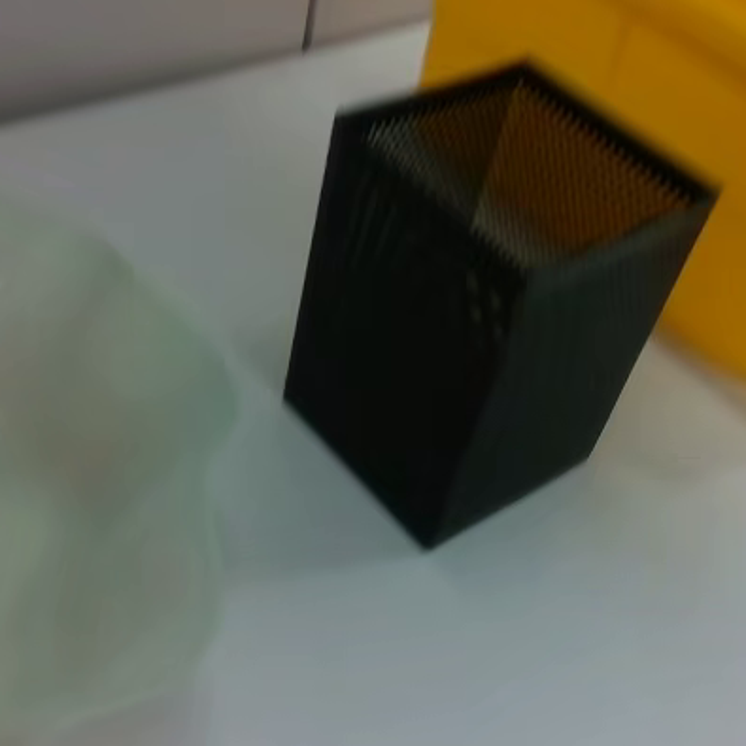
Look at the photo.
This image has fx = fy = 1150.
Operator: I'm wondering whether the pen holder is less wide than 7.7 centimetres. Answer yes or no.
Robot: No
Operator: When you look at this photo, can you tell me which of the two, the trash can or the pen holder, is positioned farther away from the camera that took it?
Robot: The trash can
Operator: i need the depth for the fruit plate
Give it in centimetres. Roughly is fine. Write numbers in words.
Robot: Thirty-one centimetres
